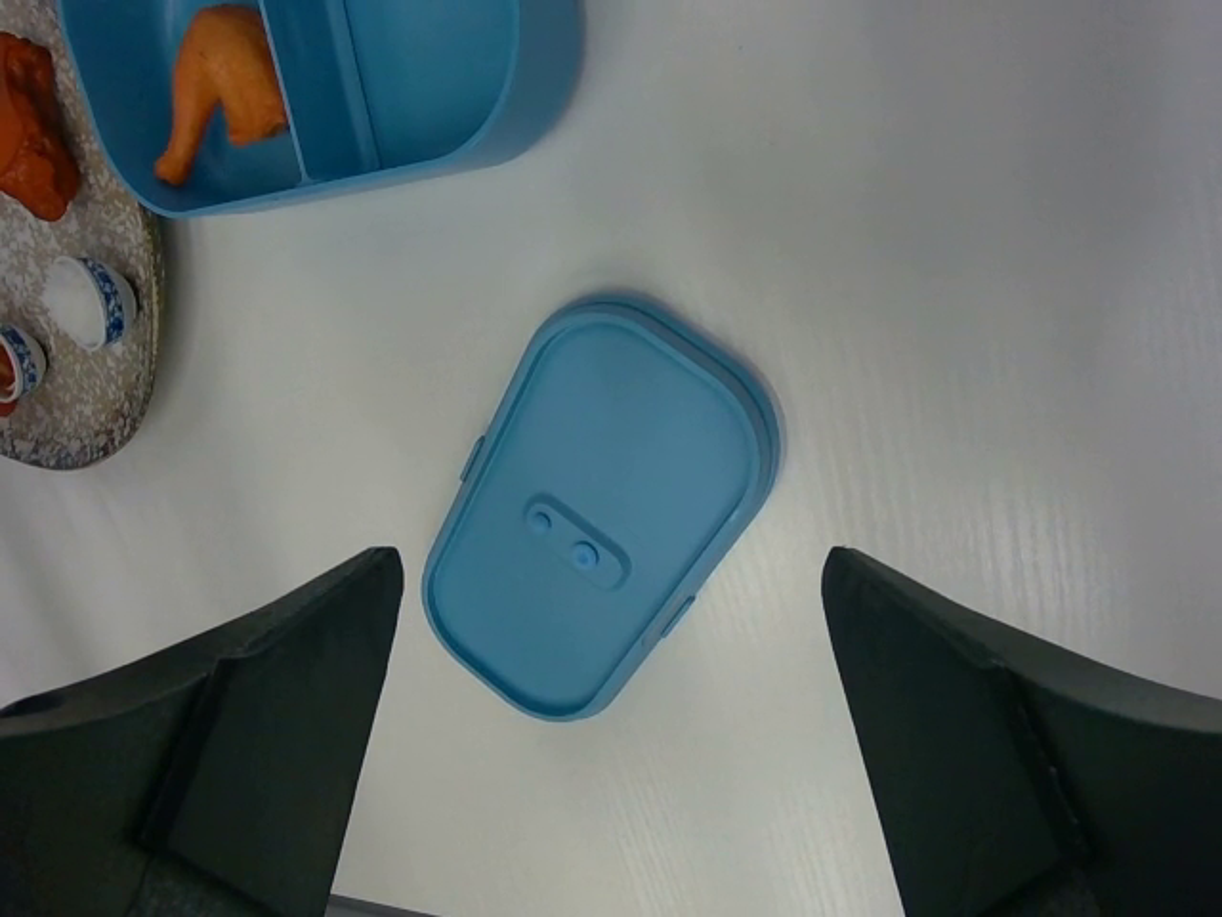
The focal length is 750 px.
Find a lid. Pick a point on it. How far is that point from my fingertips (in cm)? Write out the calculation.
Where the fingertips would meet: at (609, 564), depth ≈ 14.9 cm
Lid: at (621, 467), depth ≈ 27.0 cm
Forward = object depth − fingertip depth = 27.0 − 14.9 = 12.1 cm
Right of the fingertips ≈ 0.3 cm
Down from the fingertips ≈ -1.9 cm
Straight-line distance = √(forward² + right² + down²) = √(12.1² + 0.3² + (-1.9)²) = 12.3 cm
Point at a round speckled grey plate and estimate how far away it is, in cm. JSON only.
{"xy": [86, 409], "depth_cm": 39.6}
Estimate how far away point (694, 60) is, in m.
0.22
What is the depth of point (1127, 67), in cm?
18.1
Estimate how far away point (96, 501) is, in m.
0.44
